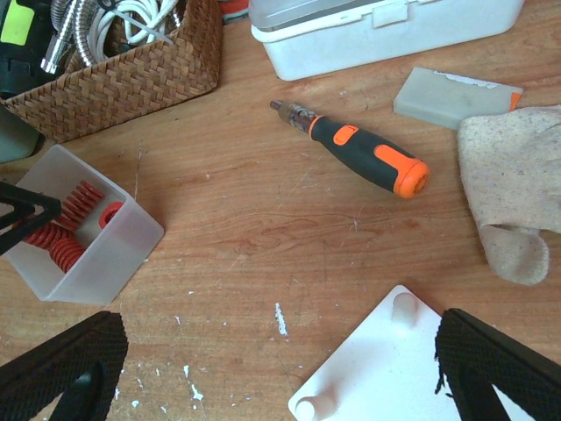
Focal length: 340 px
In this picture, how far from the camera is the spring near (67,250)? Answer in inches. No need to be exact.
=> 14
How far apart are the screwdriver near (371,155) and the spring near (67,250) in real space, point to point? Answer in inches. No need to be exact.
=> 12
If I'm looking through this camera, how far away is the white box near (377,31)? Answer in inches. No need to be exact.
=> 13
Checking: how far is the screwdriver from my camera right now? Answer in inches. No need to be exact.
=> 11
